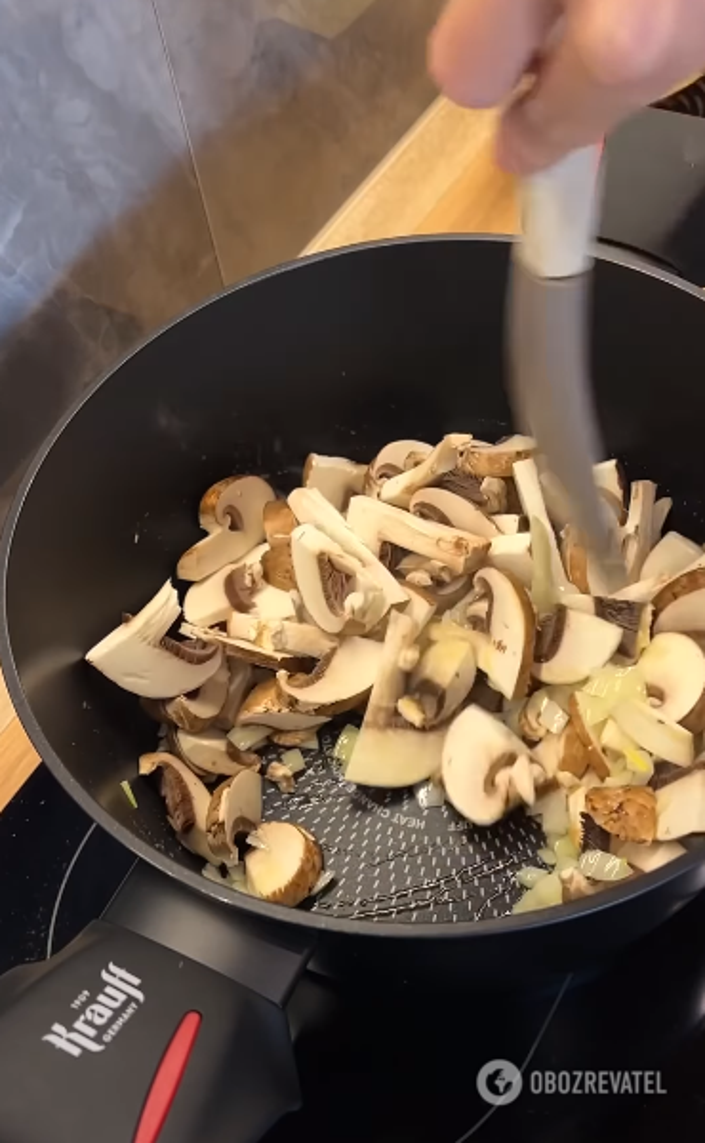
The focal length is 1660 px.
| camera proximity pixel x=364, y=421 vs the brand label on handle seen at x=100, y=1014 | The brand label on handle seen at x=100, y=1014 |
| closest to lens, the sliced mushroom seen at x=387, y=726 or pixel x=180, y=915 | Pixel x=180, y=915 |
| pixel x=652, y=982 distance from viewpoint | 0.531 meters |
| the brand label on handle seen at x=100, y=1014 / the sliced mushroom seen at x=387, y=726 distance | 0.167 meters |
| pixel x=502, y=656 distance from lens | 0.570 meters |
